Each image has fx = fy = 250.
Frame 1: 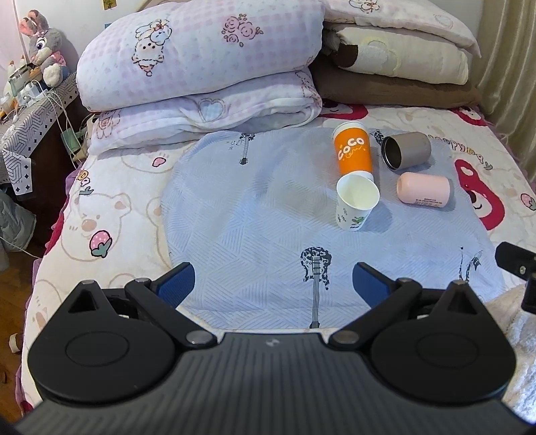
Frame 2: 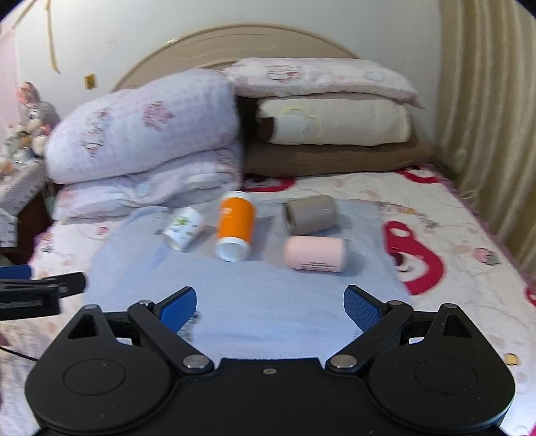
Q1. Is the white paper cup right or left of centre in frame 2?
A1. left

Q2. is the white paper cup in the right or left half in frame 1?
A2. right

